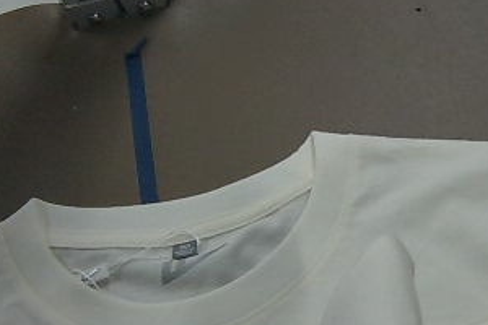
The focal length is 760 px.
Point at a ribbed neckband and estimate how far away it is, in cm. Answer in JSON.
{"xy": [319, 168], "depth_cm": 43.5}
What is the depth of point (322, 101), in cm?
46.0
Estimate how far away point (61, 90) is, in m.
0.478
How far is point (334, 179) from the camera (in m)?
0.431
